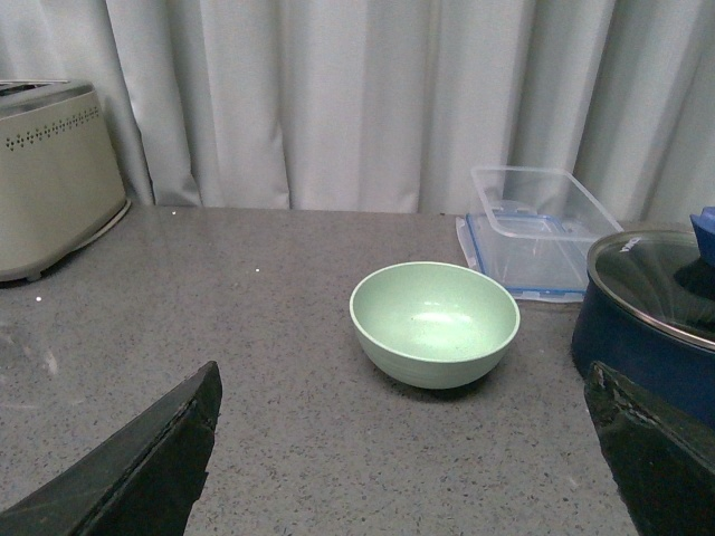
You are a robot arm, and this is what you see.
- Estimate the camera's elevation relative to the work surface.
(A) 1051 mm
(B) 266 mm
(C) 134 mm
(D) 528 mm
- (B)
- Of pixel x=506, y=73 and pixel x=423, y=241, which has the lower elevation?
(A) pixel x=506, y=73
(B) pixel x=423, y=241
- (B)
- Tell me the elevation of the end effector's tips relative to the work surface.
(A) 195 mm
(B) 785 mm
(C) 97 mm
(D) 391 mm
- (A)
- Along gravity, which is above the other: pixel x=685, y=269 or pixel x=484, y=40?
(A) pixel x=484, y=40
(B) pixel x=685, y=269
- (A)
